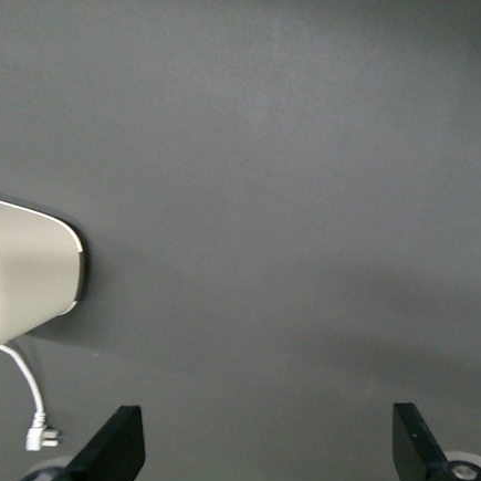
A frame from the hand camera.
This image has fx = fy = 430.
How far does the white toaster near (1, 271) sit to either side of the jaws, in centimetres? Leave out the unit. Positive means right. -28.5
Advance the TCP 60 cm along its approach direction: would it remain short of the white toaster near (1, 271)? Return a boolean. False
